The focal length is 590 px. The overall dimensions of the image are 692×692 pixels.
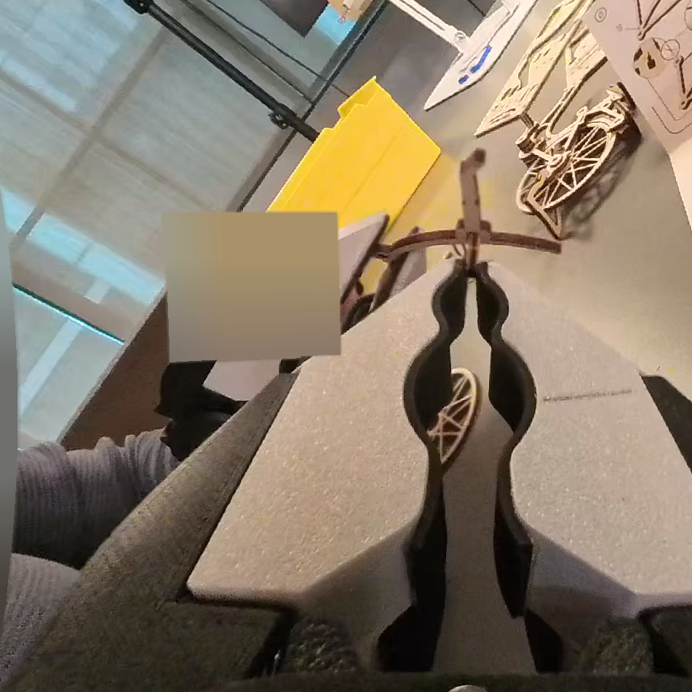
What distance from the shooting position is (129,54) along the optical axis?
289.2cm

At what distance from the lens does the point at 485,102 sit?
1.920ft

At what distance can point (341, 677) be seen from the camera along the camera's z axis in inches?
2.22

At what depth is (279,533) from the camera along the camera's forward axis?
76mm

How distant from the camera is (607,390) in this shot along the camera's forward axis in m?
0.09

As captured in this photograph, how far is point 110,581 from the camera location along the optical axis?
0.07m

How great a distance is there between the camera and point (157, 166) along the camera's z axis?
3.05 meters

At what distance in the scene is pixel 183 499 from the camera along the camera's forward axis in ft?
0.27

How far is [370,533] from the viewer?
7.3 centimetres
